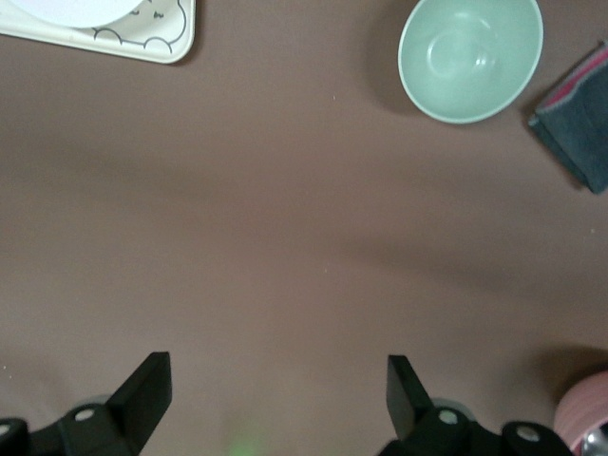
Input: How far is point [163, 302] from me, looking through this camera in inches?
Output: Approx. 20.8 in.
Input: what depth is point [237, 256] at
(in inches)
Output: Approx. 19.1 in.
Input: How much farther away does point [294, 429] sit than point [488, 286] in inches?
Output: Approx. 5.4 in.
